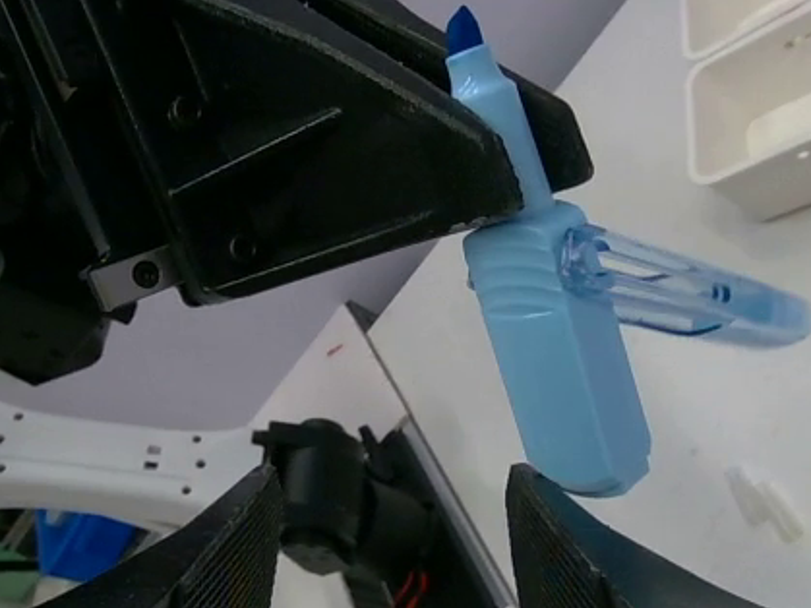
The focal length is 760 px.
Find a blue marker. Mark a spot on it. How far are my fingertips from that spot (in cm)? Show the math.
Where the fingertips would meet: at (395, 463), depth ≈ 14.9 cm
Blue marker: at (562, 355), depth ≈ 11.4 cm
Forward = object depth - fingertip depth = 11.4 - 14.9 = -3.5 cm
Right of the fingertips ≈ 2.5 cm
Down from the fingertips ≈ -2.0 cm
Straight-line distance = sqrt(forward^2 + right^2 + down^2) = sqrt((-3.5)^2 + 2.5^2 + (-2.0)^2) = 4.7 cm
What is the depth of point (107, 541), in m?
1.057
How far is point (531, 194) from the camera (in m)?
0.110
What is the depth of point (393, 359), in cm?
69.5
